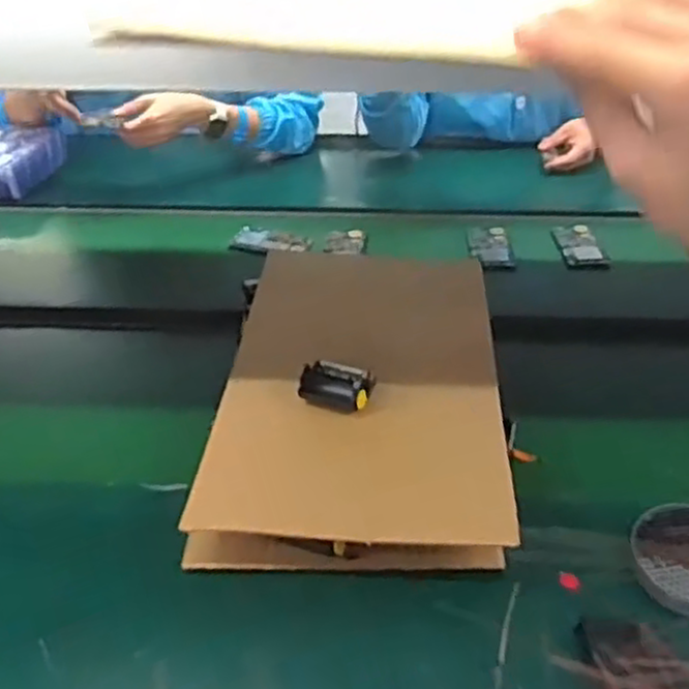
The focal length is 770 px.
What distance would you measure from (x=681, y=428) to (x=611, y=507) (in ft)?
0.587

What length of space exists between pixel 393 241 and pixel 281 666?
2.380 ft

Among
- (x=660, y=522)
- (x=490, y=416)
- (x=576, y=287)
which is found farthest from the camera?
(x=576, y=287)

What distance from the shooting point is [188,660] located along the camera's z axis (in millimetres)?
677

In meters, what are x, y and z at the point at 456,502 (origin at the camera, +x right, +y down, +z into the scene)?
(0.114, 0.160, 0.775)

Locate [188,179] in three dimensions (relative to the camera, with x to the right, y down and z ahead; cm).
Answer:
(-31.2, -33.1, 157.5)

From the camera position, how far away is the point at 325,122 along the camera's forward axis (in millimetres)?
1543

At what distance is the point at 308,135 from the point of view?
151.1cm

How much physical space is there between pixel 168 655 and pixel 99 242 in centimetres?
75.9

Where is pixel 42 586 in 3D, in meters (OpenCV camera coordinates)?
(-0.275, 0.221, 0.702)

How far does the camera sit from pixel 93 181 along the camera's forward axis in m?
1.530

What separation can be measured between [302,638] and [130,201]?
43.75 inches

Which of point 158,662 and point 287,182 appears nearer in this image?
point 158,662

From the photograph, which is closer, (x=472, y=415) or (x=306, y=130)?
(x=472, y=415)

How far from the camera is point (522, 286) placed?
1.169 m

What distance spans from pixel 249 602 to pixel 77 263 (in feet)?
2.441

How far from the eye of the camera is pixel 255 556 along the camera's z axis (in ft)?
2.325

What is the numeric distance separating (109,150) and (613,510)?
1197mm

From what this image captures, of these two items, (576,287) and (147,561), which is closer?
(147,561)

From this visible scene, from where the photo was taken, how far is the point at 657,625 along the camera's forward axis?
635 mm

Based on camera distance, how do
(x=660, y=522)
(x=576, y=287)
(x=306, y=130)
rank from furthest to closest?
(x=306, y=130)
(x=576, y=287)
(x=660, y=522)

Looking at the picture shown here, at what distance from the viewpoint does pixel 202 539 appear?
0.710m

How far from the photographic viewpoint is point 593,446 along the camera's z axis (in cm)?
90.7
